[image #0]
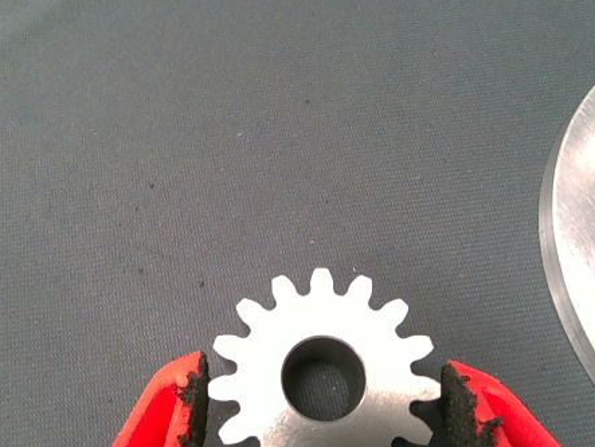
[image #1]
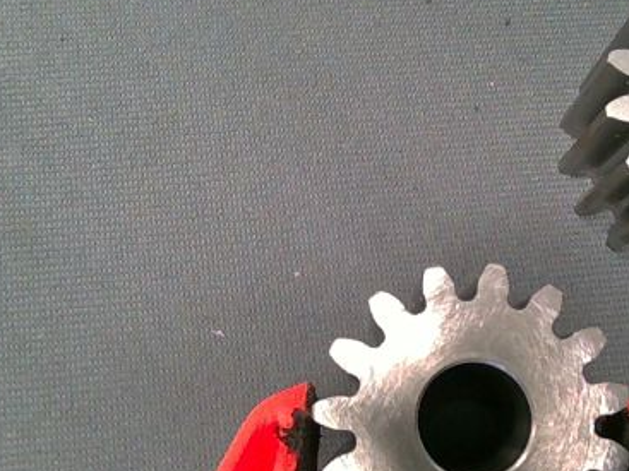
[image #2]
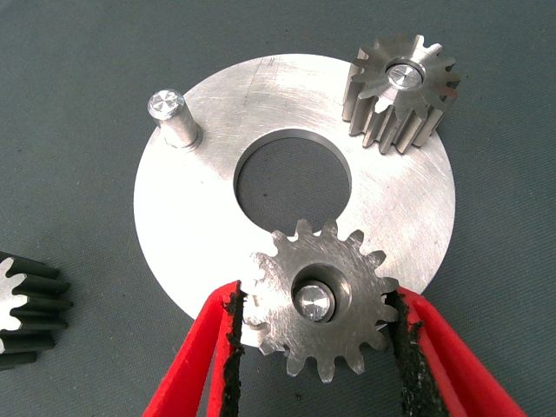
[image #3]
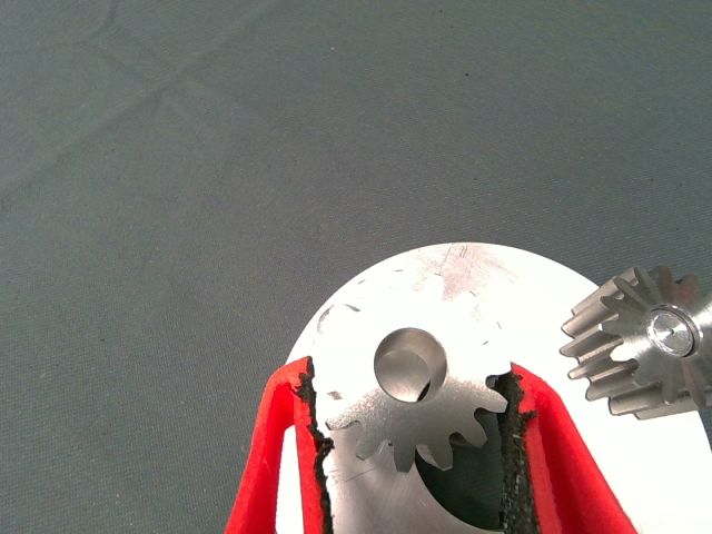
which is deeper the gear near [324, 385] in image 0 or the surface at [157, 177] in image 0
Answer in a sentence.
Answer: The surface at [157, 177] in image 0 is more distant.
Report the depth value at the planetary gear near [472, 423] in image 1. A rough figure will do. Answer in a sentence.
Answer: The camera is 0.10m from the planetary gear near [472, 423] in image 1.
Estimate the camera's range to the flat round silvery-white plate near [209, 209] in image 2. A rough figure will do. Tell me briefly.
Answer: Approximately 0.14m.
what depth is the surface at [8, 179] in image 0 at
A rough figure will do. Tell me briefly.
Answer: About 0.13m.
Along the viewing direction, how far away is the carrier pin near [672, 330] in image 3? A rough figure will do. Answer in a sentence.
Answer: I'd say 0.12m.
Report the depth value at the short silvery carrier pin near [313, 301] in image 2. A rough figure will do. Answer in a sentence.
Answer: I'd estimate 0.09m.
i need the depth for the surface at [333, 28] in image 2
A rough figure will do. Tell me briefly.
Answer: 0.18m or so.
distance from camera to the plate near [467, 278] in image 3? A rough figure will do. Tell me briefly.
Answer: 0.15m, roughly.
